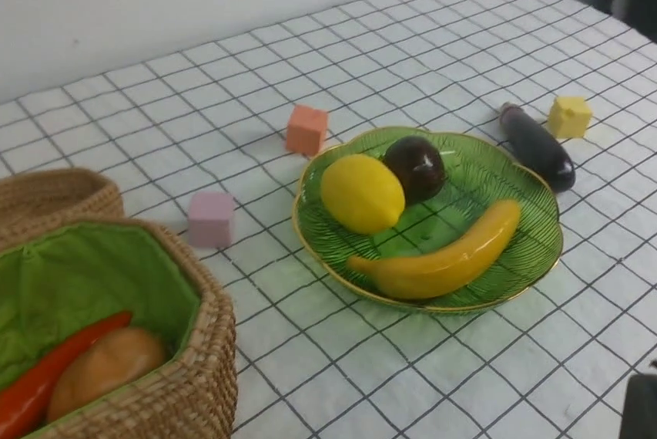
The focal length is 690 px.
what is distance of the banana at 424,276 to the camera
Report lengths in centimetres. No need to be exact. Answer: 59 cm.
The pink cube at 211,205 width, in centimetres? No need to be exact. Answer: 4 cm.
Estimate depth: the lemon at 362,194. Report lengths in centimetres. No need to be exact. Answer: 62 cm.
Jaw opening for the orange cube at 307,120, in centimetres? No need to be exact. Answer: 4 cm.
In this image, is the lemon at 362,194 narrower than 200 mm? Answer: Yes.
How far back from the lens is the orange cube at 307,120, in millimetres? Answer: 728 mm.
